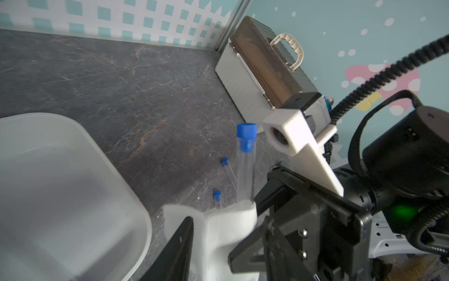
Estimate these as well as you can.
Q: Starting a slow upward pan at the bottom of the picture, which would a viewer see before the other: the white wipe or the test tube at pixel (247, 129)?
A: the white wipe
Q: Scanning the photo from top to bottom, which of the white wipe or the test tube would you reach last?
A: the white wipe
